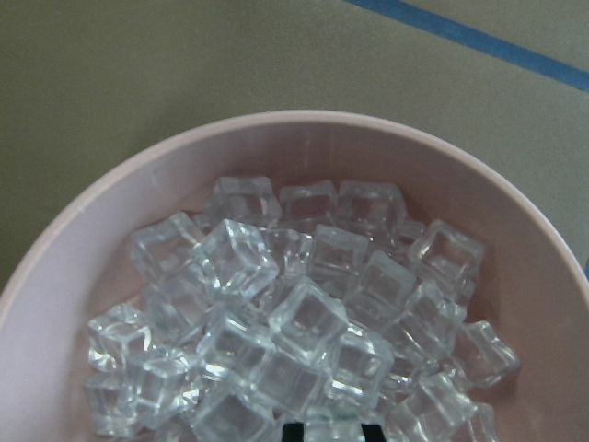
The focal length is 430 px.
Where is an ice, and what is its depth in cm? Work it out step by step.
Location: (160, 250)
Edge pixels: (134, 264), (197, 227)
Apparent size = sqrt((197 - 134)^2 + (264 - 227)^2) = 73 px
Real size: about 2.8 cm
Depth = focal length * real size / apparent size = 430 * 2.8 / 73 = 16.5 cm
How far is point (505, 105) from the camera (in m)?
0.23
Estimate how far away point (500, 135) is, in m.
0.23
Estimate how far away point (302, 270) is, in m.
0.17
